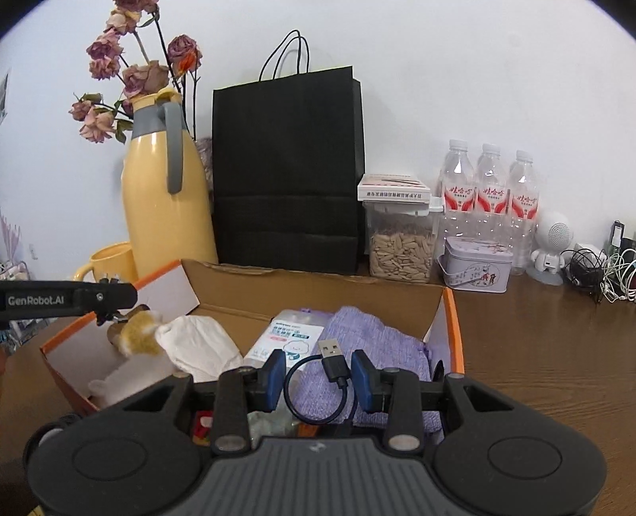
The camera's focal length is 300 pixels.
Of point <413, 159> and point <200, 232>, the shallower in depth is point <200, 232>.
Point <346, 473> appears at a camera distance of 5 cm.
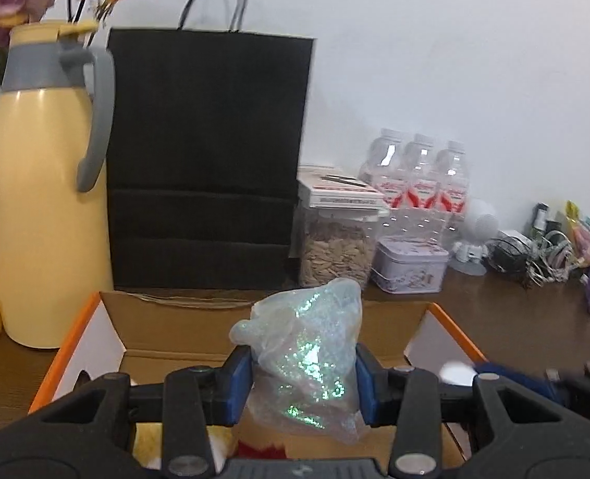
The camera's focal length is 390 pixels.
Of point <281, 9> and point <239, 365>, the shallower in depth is point <239, 365>.
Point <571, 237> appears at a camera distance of 71 cm.
